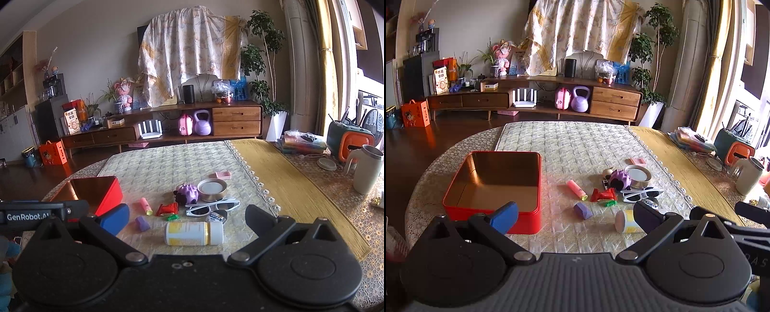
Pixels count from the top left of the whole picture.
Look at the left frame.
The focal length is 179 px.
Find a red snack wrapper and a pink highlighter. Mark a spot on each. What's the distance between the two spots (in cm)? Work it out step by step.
Red snack wrapper: at (168, 208), depth ≈ 38.7 cm
Pink highlighter: at (145, 204), depth ≈ 41.5 cm
Difference in the image plane ≈ 5.7 cm
Depth difference = 41.5 - 38.7 = 2.8 cm
Distance = √(difference in the image plane² + depth difference²) = √(5.7² + 2.8²) = 6.4 cm
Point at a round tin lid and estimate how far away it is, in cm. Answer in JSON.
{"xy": [212, 189], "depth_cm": 44.2}
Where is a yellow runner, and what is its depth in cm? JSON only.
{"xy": [283, 182], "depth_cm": 46.3}
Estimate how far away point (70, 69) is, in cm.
184.7
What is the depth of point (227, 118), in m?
1.724
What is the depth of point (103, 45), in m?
1.699
